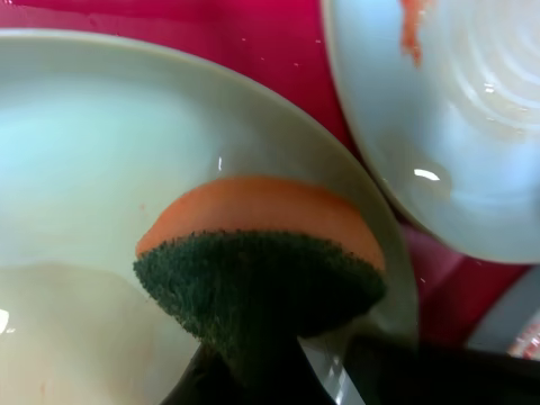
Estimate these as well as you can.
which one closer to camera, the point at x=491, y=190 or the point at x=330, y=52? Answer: point at x=330, y=52
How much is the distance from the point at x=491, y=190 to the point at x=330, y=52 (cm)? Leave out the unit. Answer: 7.7
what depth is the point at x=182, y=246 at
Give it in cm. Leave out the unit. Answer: 7.9
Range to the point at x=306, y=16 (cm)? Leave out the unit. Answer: 9.6
